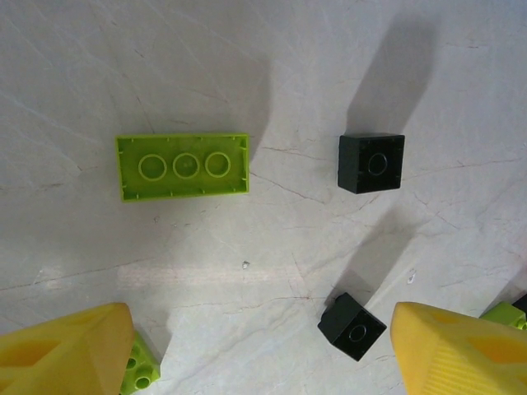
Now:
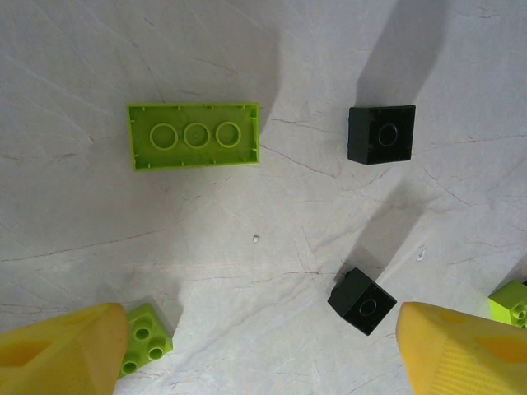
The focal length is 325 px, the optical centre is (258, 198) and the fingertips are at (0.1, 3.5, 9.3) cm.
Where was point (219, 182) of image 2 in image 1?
[208, 210]
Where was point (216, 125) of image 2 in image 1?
[206, 155]
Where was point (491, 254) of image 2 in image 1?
[480, 276]
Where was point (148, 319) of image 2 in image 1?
[135, 348]
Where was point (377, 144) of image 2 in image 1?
[366, 173]
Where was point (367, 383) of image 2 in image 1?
out of view
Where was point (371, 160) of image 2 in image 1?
[361, 189]
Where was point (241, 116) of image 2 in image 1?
[231, 146]
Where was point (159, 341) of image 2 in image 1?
[146, 369]
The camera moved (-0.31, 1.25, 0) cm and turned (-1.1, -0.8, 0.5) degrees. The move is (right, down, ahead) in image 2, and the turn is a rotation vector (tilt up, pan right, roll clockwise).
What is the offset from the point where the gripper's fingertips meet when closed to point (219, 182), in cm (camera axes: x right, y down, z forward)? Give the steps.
Match in image 1: (208, 210)
Lens distortion: small
Without the rotation = (208, 210) rotated by (1.1, 0.8, -0.5) degrees = (213, 204)
Parallax in y = 204 - 182 = 22 px
Pixels from centre = 204 - 198 = 6 px
Depth = (focal length * move down - pixels from centre * move ahead) / parallax = (325 * 1.25 - 6 * 0) / 22 = (406.25 - 0) / 22 = 406.25 / 22 = 18.5 cm
Right of the camera = (x - centre x) * depth / focal length = (219 - 258) * 18.5 / 325 = -2.2 cm
Down from the camera = (y - centre y) * depth / focal length = (182 - 198) * 18.5 / 325 = -0.9 cm
From the fingertips = (right, down, depth) - fingertips = (-2.2, -0.9, 18.5) - (0.1, 3.5, 9.3) = (-2.3, -4.4, 9.2) cm
Between the fingers? no
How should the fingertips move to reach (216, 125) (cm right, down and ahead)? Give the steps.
Match in image 1: (206, 155)
Lens distortion: small
Without the rotation = (206, 155) rotated by (1.1, 0.8, -0.5) degrees = (210, 149)
Parallax in y = 149 - 125 = 24 px
Pixels from centre = 149 - 198 = -49 px
Depth = (focal length * move down - pixels from centre * move ahead) / parallax = (325 * 1.25 - (-49) * 0) / 24 = (406.25 - 0) / 24 = 406.25 / 24 = 16.9 cm
Right of the camera = (x - centre x) * depth / focal length = (216 - 258) * 16.9 / 325 = -2.2 cm
Down from the camera = (y - centre y) * depth / focal length = (125 - 198) * 16.9 / 325 = -3.8 cm
From the fingertips = (right, down, depth) - fingertips = (-2.2, -3.8, 16.9) - (0.1, 3.5, 9.3) = (-2.3, -7.3, 7.6) cm
Between the fingers? no
